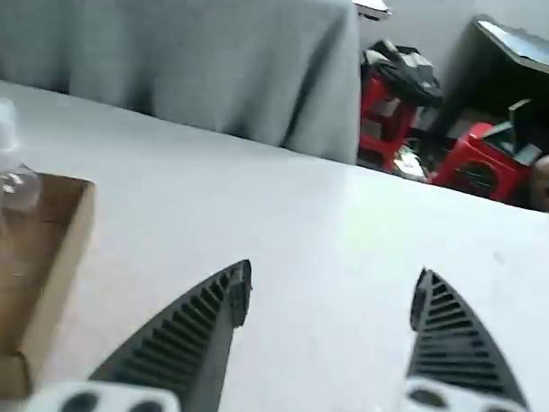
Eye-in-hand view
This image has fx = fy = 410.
Prompt: Estimate the true distance between the spot at pixel <513, 355> and the spot at pixel <145, 402>. (in cm) Just the number.
Response: 42.5

Prompt: Estimate the true distance between the spot at pixel <77, 405> and the spot at pixel <92, 394>. (in cm) Just the number.
Response: 0.3

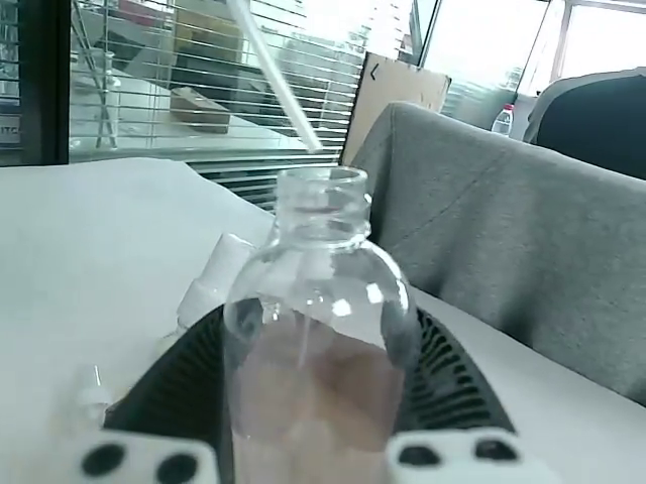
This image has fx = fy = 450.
Prompt: Estimate the true distance between the spot at pixel <594, 203> and the spot at pixel <323, 408>. (in cm) Just the number.
Response: 38.2

Prompt: Estimate the true distance between the spot at pixel <545, 156> and the spot at pixel <492, 447>. (in cm) Just the number.
Response: 39.1

